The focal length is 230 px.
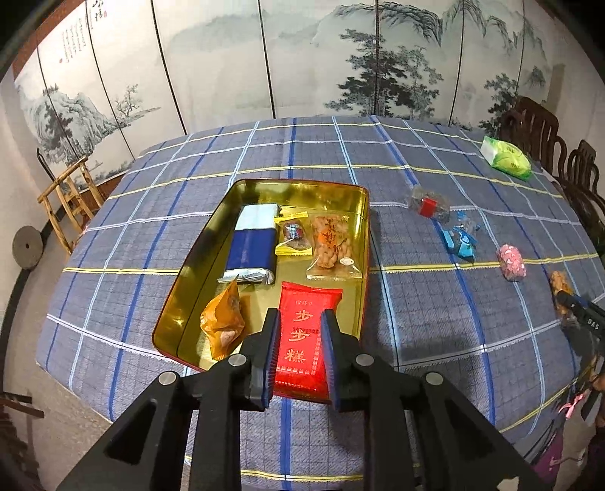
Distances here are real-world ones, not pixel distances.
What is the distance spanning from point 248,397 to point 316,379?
0.131 m

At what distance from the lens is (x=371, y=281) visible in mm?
245

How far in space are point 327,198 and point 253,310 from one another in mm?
168

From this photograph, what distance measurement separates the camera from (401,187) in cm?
34.3

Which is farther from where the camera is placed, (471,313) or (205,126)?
(205,126)

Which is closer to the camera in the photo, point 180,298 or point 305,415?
point 305,415

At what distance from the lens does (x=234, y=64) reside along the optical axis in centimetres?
76.1

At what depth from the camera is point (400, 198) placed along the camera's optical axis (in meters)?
0.326

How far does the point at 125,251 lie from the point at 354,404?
395mm

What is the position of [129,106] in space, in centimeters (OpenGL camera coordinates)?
(-98.4, 86.1, -84.4)

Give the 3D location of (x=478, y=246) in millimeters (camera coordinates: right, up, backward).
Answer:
(253, 15, -261)

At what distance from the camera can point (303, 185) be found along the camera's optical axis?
0.938ft

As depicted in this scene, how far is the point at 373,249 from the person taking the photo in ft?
0.891

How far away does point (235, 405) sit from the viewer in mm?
58

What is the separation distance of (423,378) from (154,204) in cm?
46.5

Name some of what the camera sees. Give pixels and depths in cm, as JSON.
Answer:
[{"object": "red pack", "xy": [306, 340], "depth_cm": 19.8}]

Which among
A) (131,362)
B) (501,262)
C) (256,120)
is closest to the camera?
(131,362)

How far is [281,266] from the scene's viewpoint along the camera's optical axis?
266mm
